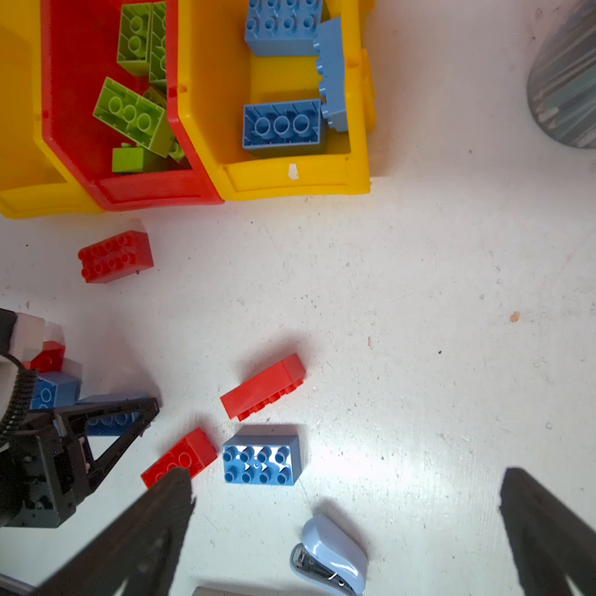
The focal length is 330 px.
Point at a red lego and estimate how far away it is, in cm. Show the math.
Location: (272, 383)
Opposite edges: (226, 411), (303, 366)
Apparent size = √((303 − 226)² + (411 − 366)²) = 89 px
Physical size ≈ 6.9 cm
Depth = focal length × physical size / apparent size = 330 × 6.9 / 89 = 25.6 cm
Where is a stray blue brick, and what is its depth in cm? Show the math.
Location: (262, 460)
Opposite edges: (223, 460), (300, 460)
Apparent size = 300 − 223 = 77 px
Physical size ≈ 6.5 cm
Depth = focal length × physical size / apparent size = 330 × 6.5 / 77 = 27.9 cm
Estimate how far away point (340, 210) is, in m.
0.28
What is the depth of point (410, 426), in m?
0.27
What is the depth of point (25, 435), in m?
0.22
